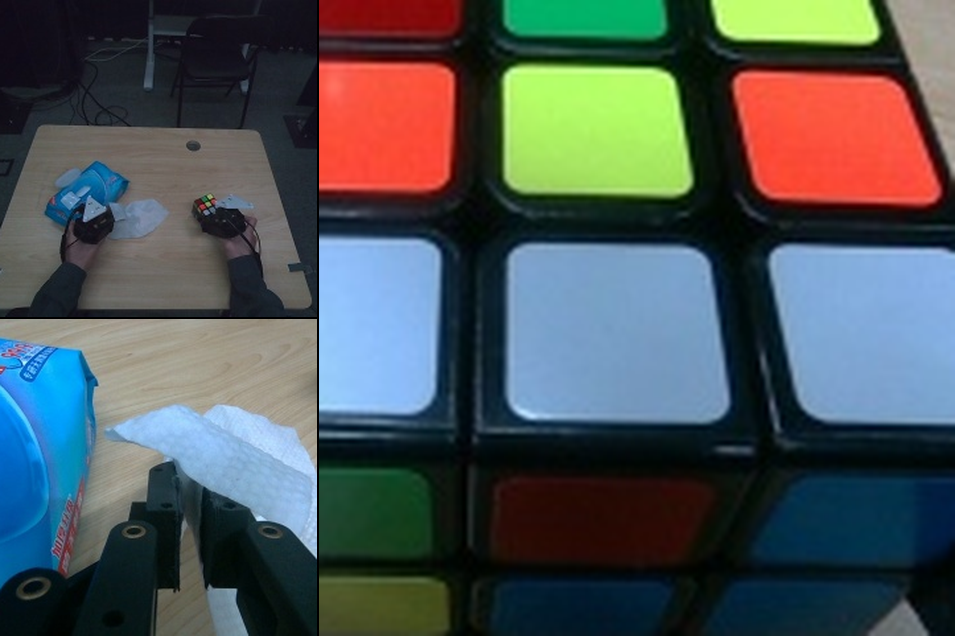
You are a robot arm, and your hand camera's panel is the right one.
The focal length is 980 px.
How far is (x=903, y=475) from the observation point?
72 millimetres

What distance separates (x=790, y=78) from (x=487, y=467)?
0.044m

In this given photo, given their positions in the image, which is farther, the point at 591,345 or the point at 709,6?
the point at 709,6

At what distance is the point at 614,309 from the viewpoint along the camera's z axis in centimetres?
7.2

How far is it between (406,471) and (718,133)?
39 millimetres

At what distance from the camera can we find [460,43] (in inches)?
3.35

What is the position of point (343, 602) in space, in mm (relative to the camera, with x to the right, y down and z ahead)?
(-25, 24, 81)

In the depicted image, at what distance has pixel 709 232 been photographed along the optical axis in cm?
7.8

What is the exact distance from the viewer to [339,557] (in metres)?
0.075

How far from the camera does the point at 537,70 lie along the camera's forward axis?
0.279ft

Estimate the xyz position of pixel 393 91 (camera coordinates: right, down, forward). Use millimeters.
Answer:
(-21, -19, 81)

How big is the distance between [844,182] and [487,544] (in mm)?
40

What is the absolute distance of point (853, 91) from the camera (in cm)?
8.8

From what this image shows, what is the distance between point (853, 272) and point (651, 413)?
0.81 inches

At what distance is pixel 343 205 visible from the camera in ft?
0.241

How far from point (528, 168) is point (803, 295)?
0.077 ft

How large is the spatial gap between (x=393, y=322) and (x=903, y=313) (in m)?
0.038

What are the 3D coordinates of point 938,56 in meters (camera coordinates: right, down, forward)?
(0.054, -0.048, 0.191)

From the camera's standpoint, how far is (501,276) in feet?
0.237

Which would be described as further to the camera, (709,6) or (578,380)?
(709,6)
